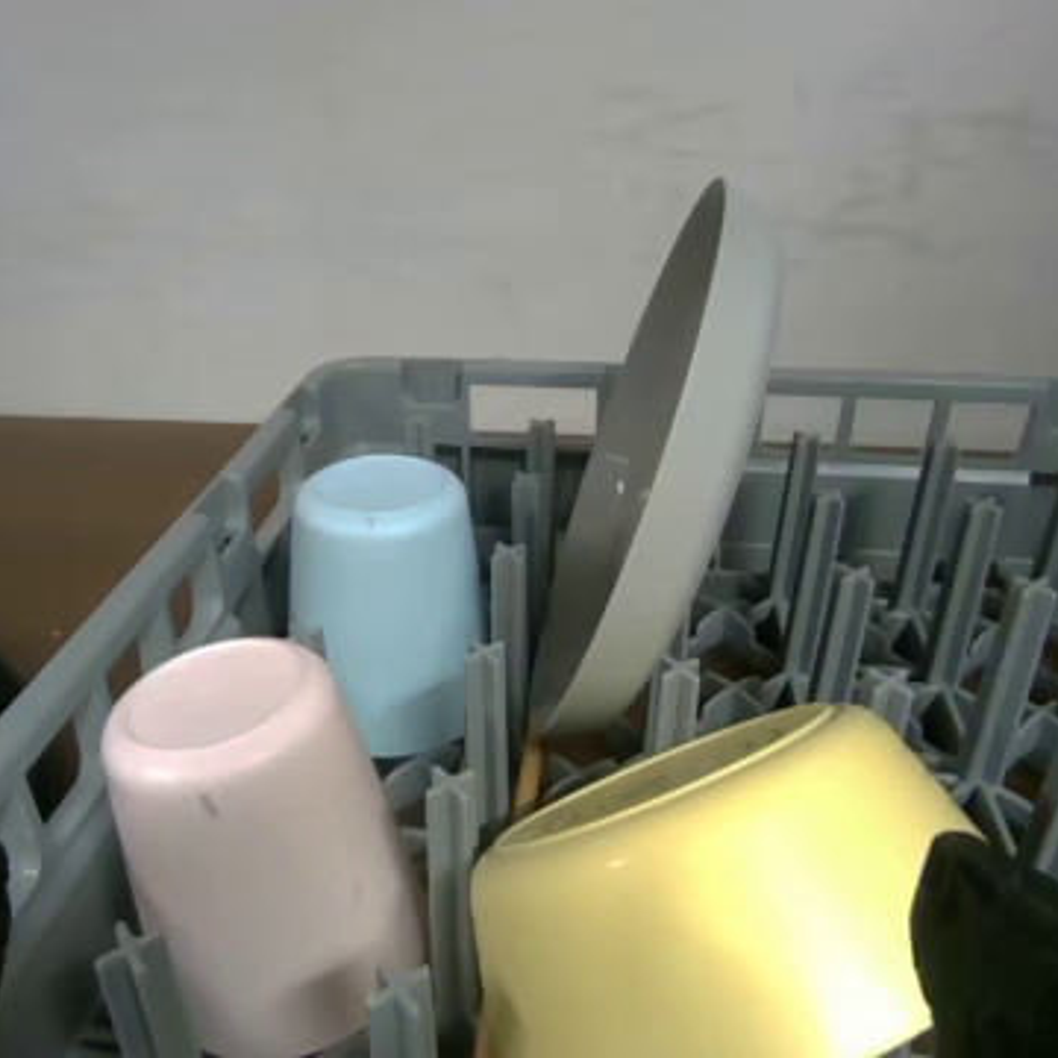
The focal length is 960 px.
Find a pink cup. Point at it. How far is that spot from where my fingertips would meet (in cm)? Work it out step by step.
Where the fingertips would meet: at (453, 876), depth ≈ 9.5 cm
Pink cup: at (265, 862), depth ≈ 21.5 cm
Forward = object depth - fingertip depth = 21.5 - 9.5 = 12.0 cm
Right of the fingertips ≈ -4.3 cm
Down from the fingertips ≈ 4.1 cm
Distance = √(forward² + right² + down²) = √(12.0² + (-4.3)² + 4.1²) = 13.4 cm
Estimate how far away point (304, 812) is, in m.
0.22
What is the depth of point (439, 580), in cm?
30.6
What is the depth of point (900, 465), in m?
0.42
